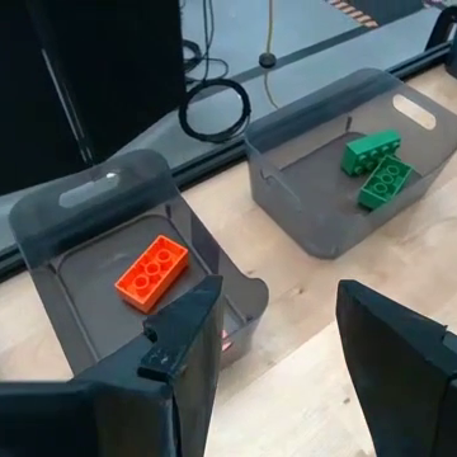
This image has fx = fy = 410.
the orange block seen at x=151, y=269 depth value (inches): 14.5
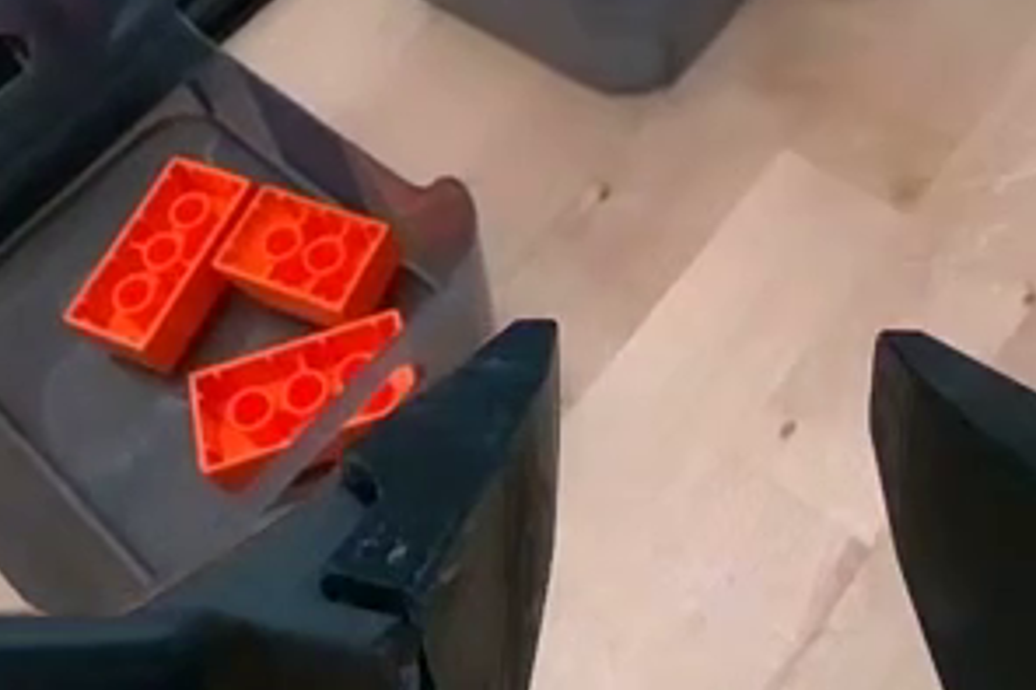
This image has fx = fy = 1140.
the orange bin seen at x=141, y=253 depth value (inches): 13.9
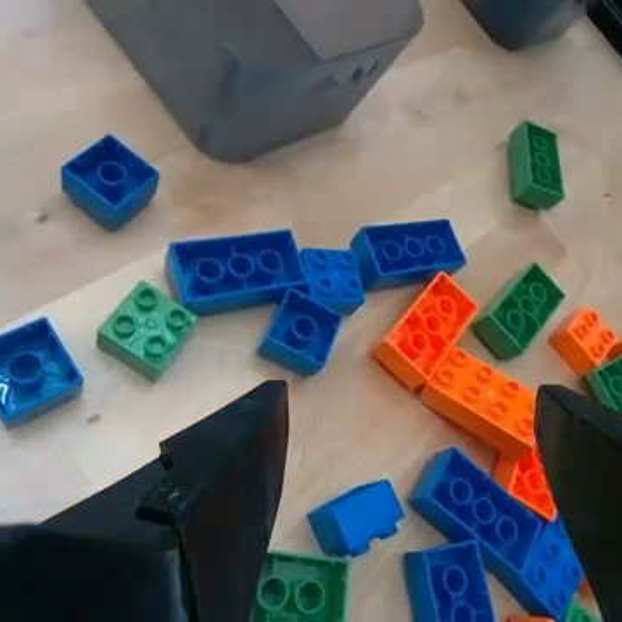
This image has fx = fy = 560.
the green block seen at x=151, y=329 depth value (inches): 10.0
